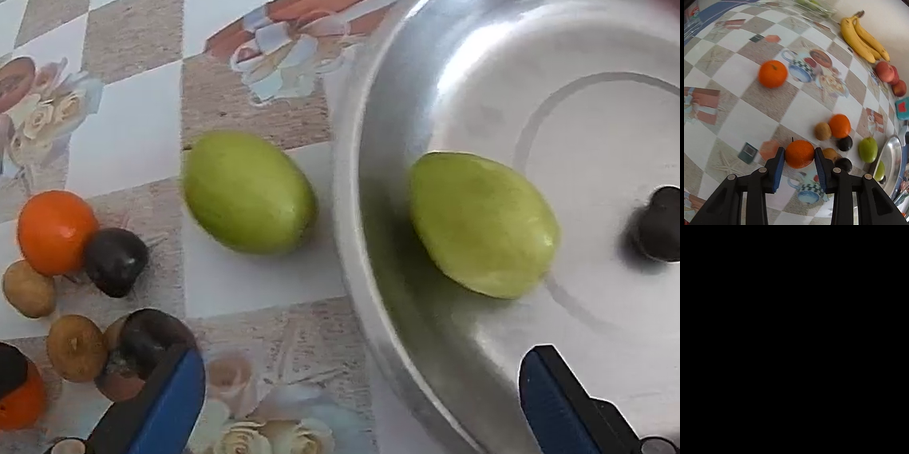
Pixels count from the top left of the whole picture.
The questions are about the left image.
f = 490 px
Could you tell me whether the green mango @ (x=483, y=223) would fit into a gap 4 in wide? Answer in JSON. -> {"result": true}
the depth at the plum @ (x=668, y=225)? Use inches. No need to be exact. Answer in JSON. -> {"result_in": 6}
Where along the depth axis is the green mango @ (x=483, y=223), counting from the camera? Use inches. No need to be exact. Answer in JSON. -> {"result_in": 5}
